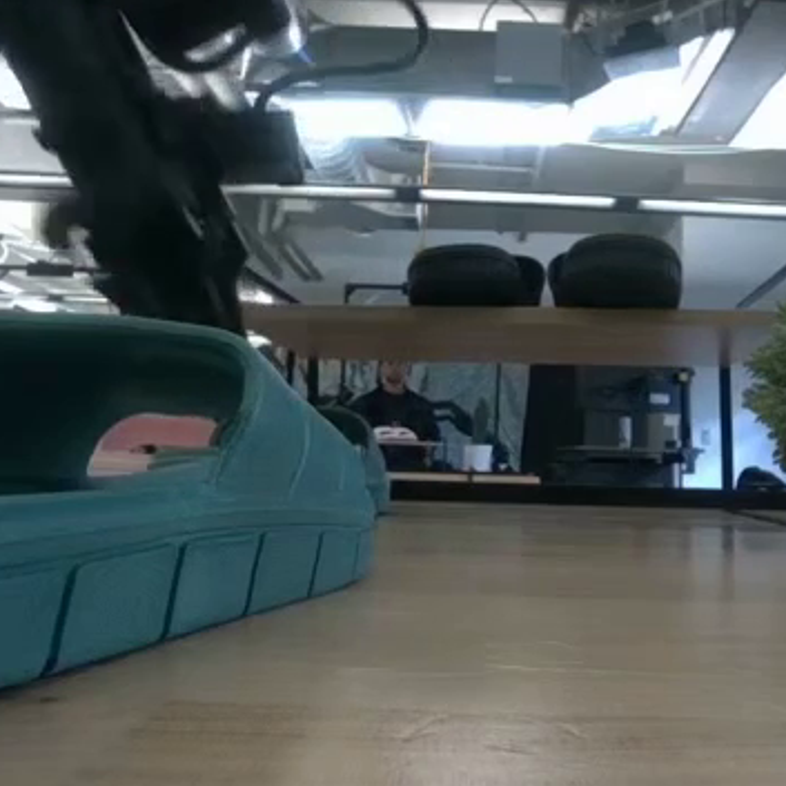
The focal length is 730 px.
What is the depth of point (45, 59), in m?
0.328
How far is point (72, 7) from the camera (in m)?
0.330
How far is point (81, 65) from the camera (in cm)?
33.0
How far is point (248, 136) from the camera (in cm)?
35.0
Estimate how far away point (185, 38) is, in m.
0.345
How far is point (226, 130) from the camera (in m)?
0.348
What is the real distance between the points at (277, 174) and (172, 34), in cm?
7.7
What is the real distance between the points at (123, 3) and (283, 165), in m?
0.095
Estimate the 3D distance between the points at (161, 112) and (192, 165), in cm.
2.9
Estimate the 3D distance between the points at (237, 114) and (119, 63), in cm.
5.7
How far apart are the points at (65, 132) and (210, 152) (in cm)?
6.3
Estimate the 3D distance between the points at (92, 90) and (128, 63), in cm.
2.4
